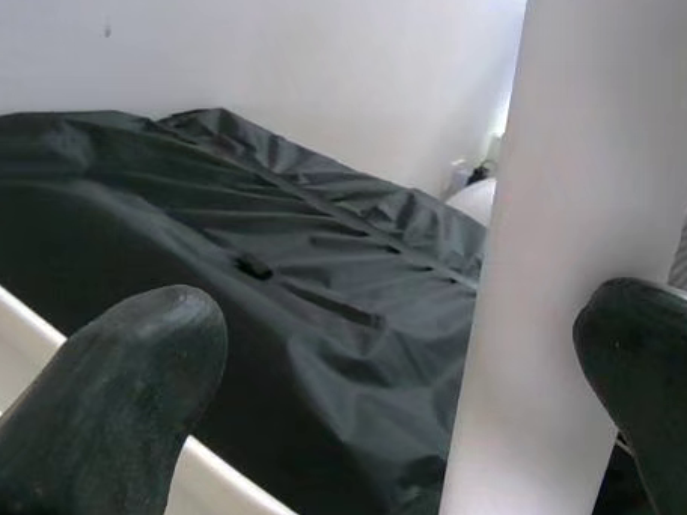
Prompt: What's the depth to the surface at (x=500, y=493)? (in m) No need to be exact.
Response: ~0.11 m

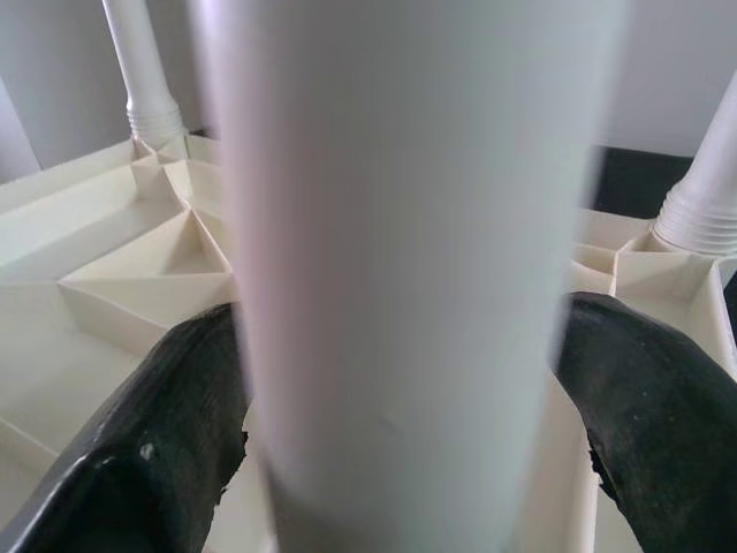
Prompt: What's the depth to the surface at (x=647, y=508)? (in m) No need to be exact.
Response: ~0.06 m

